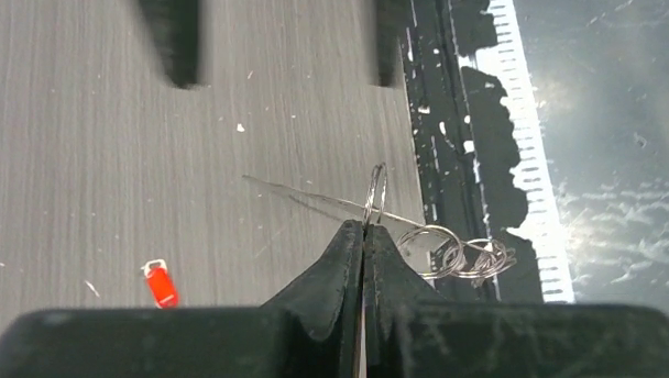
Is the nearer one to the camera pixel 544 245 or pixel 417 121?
pixel 544 245

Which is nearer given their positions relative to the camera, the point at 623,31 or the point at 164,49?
the point at 164,49

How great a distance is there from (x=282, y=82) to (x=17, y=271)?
1.230ft

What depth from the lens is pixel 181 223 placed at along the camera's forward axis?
0.539m

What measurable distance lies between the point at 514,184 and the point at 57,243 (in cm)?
51.2

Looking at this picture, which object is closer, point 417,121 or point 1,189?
point 417,121

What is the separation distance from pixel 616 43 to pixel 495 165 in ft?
0.598

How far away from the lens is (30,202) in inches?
23.15

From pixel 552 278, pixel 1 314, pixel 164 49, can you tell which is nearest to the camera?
pixel 164 49

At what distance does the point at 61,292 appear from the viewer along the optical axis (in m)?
0.555

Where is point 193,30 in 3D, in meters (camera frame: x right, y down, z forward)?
(-0.034, -0.039, 0.118)

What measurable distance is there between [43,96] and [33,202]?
136 mm

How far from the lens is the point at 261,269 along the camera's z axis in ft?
1.669

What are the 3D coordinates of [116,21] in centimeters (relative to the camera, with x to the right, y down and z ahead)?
(-27.5, -21.3, 61.4)

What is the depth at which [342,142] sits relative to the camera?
1.693 ft

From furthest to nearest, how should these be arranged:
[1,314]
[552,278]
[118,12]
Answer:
[118,12] > [1,314] > [552,278]

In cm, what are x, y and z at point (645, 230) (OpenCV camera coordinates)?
(29.5, 3.9, 42.9)

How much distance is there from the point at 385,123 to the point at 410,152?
0.042m

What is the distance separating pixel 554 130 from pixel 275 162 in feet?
0.969

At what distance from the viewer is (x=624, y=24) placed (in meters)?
0.469

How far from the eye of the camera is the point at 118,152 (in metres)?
0.575

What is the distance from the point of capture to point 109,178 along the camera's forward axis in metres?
0.571

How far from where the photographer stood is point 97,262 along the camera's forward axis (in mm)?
553
